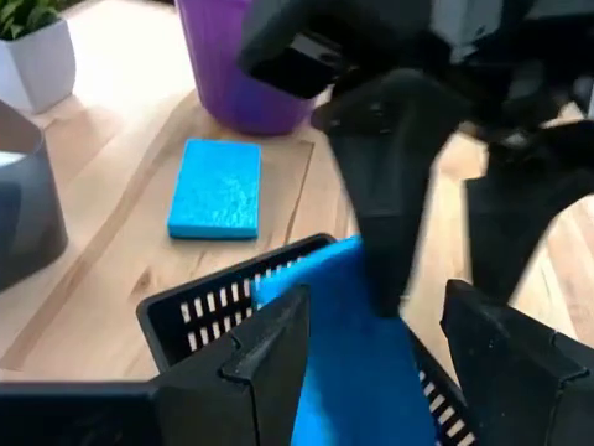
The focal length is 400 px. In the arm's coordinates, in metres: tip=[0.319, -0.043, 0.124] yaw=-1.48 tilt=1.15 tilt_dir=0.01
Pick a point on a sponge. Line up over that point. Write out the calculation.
Sponge: pixel (353, 347)
Going straight down, the gripper lands at: (352, 364)
Offset right in the image ≈ -0.001 m
Offset up in the image ≈ 0.005 m
Image right, in the arm's axes = (cos(yaw), sin(yaw)) = (cos(-1.48), sin(-1.48)) = (0.091, -0.996)
Image up, in the arm's axes = (-sin(yaw), cos(yaw)) = (0.996, 0.091)
Move = offset right × image right + offset up × image up = -0.001 × (0.091, -0.996) + 0.005 × (0.996, 0.091) = (0.005, 0.001) m
Goal = tip + move = (0.319, -0.043) + (0.005, 0.001) = (0.324, -0.042) m
Length of the move = √(0.005² + 0.001²) = 0.005 m
Lined up to begin with (within 0.02 m)? 0.005 < 0.02, so yes
